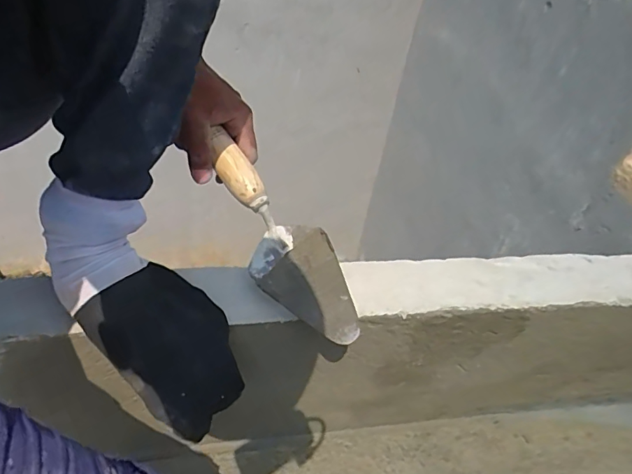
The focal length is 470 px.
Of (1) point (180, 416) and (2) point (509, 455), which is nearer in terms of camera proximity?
(1) point (180, 416)

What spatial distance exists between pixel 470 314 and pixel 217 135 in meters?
0.33

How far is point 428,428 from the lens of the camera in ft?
2.14

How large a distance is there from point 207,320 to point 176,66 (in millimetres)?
232

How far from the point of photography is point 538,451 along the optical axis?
2.130 feet

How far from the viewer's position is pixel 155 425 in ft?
1.79

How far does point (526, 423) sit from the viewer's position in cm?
67.5

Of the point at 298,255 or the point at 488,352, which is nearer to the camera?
the point at 298,255

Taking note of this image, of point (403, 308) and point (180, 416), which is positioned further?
point (403, 308)

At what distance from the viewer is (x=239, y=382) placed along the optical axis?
17.10 inches

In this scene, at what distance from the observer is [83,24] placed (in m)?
0.29

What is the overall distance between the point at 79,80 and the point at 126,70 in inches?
1.49

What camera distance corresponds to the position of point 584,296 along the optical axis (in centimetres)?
55.4

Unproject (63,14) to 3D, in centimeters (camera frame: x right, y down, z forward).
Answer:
(-16.4, -14.5, 29.3)

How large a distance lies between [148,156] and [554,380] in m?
0.58

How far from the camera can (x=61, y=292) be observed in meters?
0.41

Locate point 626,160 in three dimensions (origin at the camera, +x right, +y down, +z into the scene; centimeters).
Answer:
(120.6, -29.9, 193.4)

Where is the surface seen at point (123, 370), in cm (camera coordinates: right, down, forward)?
(-16.5, 11.4, 39.0)

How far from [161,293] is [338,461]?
34.1 cm

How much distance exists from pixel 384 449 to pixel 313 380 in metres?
0.17

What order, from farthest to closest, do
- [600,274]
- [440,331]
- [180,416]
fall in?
1. [600,274]
2. [440,331]
3. [180,416]

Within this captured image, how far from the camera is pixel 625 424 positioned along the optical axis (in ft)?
2.31

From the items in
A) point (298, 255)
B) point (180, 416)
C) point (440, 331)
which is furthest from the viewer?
point (440, 331)
